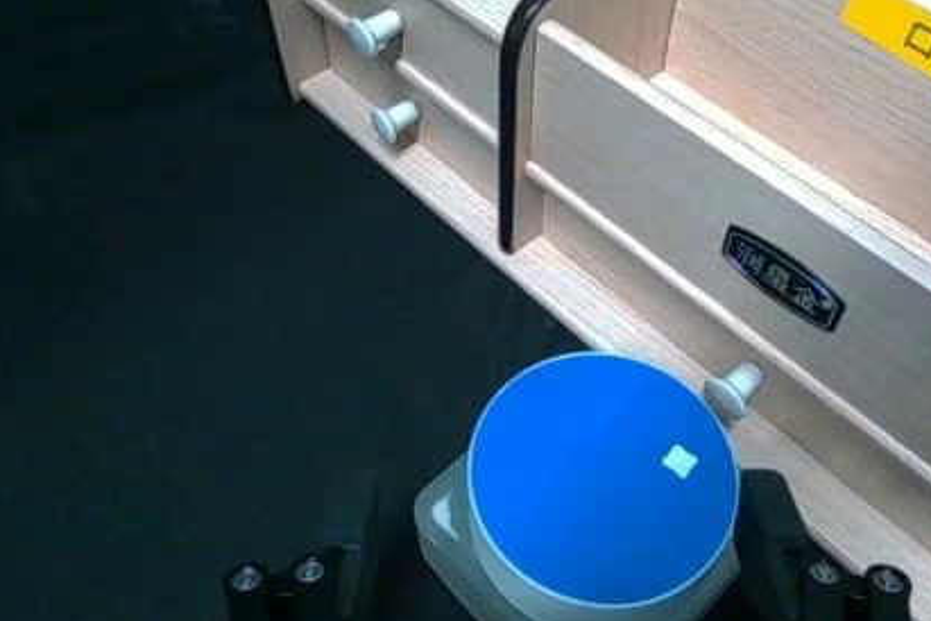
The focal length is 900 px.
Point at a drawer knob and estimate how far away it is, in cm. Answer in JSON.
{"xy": [370, 35], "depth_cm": 25.3}
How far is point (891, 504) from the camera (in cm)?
21.0
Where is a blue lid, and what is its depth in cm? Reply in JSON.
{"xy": [601, 465], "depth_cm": 17.6}
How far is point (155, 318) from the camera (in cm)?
25.9
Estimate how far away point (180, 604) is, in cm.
20.9
